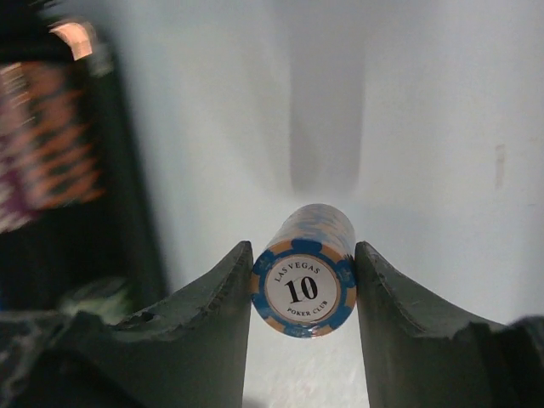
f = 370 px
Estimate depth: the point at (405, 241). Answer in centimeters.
21.9 centimeters
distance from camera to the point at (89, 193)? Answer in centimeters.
19.7 centimeters
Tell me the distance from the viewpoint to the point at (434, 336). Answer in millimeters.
53 millimeters
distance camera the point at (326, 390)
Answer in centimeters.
25.6 centimeters
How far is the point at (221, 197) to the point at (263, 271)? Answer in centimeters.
11.3 centimeters
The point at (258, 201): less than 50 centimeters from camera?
Yes
